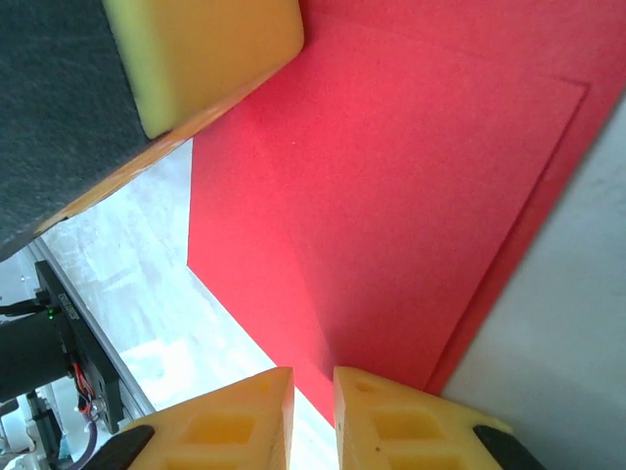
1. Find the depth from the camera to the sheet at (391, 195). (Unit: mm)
70 mm
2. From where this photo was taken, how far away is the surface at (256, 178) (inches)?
3.9 in
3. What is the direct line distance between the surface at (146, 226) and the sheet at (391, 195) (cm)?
12.5 cm
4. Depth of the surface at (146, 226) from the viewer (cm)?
16.2 cm
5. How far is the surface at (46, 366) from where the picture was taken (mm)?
317 mm
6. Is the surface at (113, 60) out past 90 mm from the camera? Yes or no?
no
